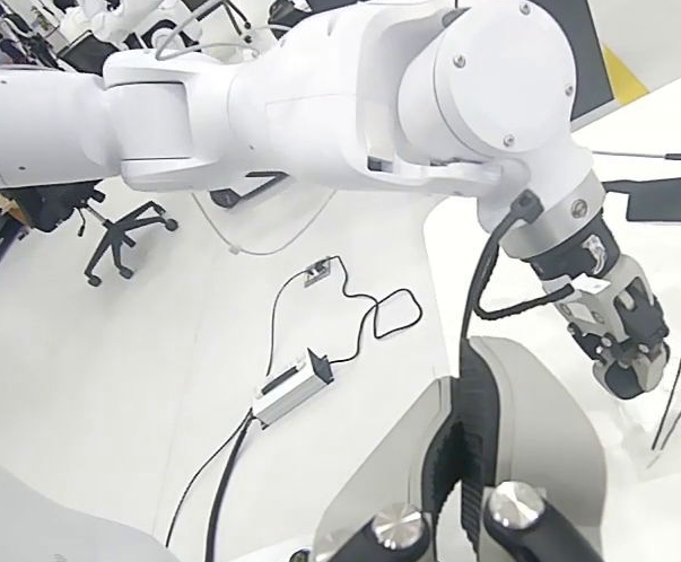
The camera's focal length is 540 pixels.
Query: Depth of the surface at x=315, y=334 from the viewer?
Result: around 201.6 centimeters
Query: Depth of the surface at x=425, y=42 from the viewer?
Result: around 31.2 centimeters
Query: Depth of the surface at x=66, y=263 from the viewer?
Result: around 411.4 centimeters
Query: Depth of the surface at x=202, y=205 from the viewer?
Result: around 333.4 centimeters
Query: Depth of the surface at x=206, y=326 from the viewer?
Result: around 247.0 centimeters
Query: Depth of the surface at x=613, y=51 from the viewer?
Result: around 211.1 centimeters
